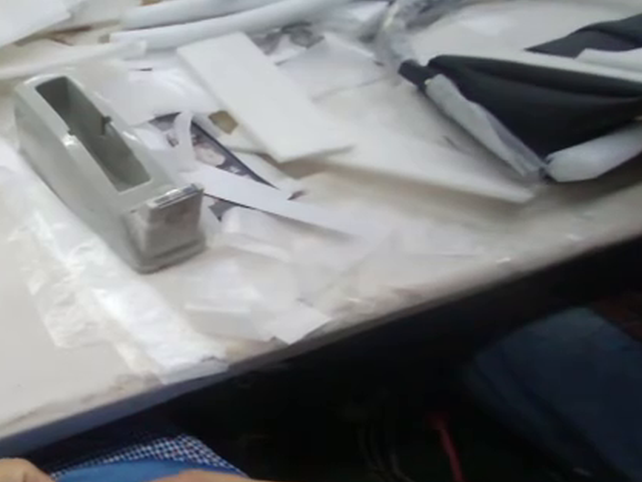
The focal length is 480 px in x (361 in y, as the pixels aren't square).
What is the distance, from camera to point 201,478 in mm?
241

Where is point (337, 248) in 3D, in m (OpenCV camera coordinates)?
(0.011, 0.007, 0.446)

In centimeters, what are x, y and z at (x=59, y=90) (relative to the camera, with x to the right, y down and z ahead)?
(-19.0, -17.0, 36.2)

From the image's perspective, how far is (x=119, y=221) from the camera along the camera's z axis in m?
0.351

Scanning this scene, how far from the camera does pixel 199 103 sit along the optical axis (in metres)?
0.478

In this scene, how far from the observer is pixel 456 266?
465 mm

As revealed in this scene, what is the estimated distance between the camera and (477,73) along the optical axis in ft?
1.725

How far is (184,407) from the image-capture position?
3.041 feet

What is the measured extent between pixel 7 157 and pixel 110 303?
22.3 centimetres

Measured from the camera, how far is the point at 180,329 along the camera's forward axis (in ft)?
1.136

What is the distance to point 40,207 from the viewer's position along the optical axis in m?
0.375

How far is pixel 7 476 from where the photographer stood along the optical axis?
0.176 metres

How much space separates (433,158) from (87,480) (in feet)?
1.507

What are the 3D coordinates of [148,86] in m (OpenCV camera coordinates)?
(-0.148, -0.201, 0.464)

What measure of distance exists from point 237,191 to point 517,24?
15.62 inches
